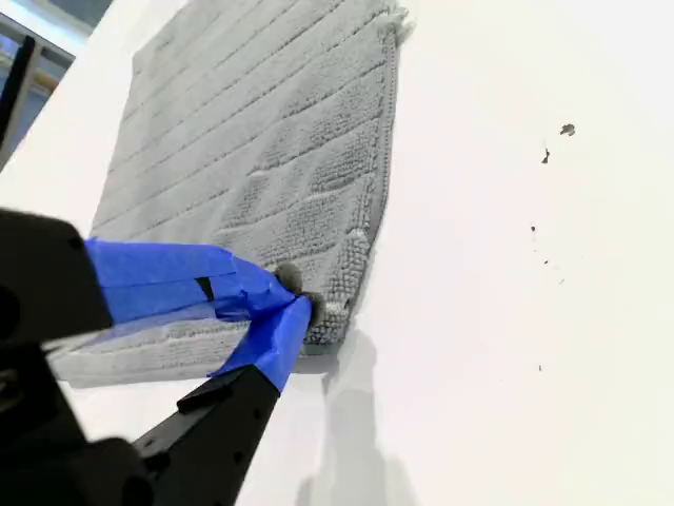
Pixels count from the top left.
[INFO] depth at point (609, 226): 11.8 centimetres
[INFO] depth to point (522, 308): 12.6 centimetres
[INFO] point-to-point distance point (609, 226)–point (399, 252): 6.3 centimetres
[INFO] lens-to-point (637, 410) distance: 10.2 centimetres
